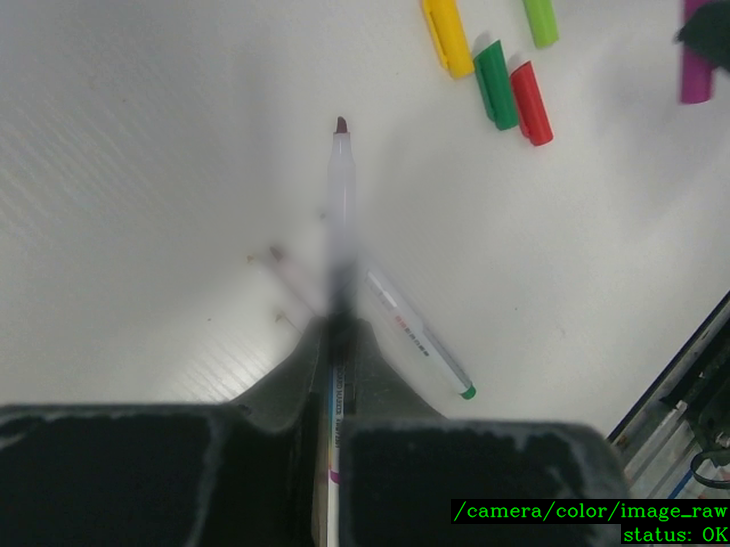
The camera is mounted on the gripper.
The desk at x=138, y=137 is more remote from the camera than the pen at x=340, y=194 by 47 millimeters.
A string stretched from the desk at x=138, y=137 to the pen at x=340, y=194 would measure 98 millimeters.
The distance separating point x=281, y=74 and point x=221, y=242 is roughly 75 millimeters.
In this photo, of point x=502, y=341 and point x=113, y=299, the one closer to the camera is point x=113, y=299.
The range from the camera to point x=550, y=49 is 236 millimeters.
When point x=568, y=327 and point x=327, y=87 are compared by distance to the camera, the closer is point x=327, y=87.
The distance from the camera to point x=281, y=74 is 187 millimeters.
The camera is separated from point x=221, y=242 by 188 millimeters.
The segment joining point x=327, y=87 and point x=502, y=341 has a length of 165 millimeters.
